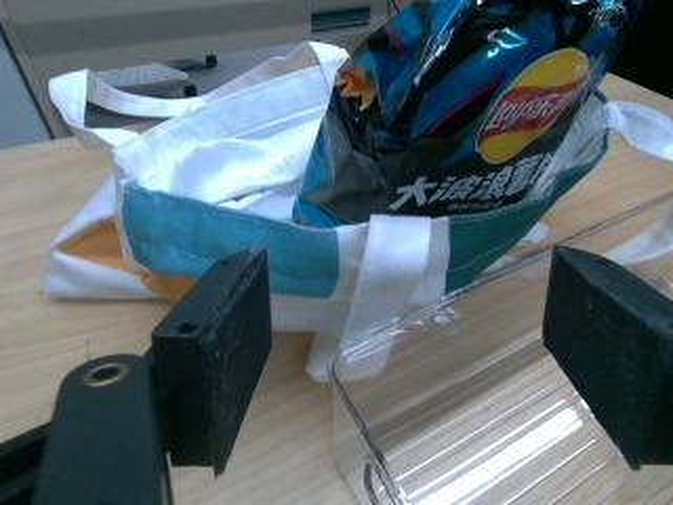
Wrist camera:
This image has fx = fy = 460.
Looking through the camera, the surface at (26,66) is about 1.187 metres away.
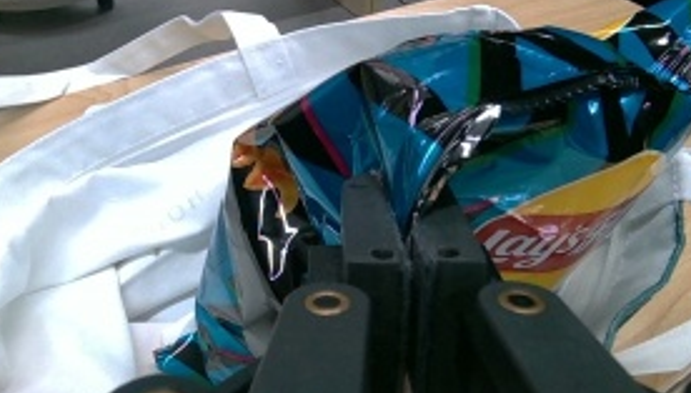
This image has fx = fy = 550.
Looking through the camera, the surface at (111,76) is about 0.417 metres away.
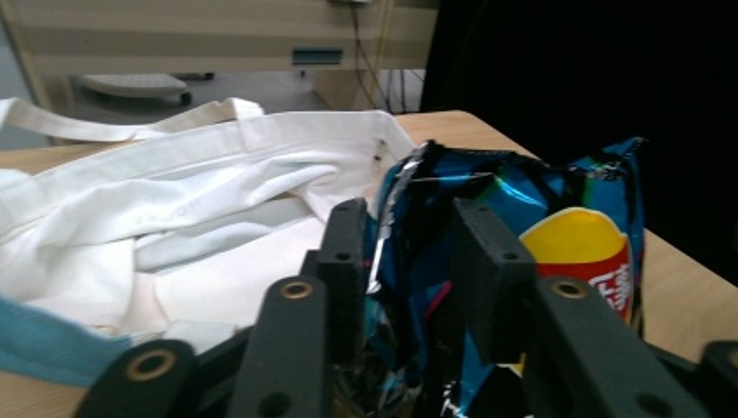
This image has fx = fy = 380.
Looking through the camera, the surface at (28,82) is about 1.076 metres away.
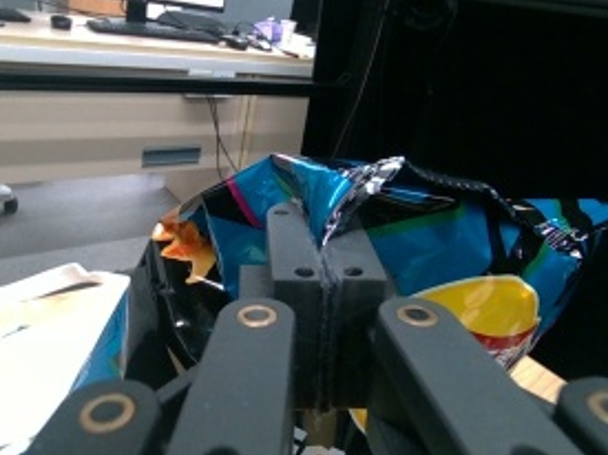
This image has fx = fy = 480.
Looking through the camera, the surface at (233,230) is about 0.151 metres away.
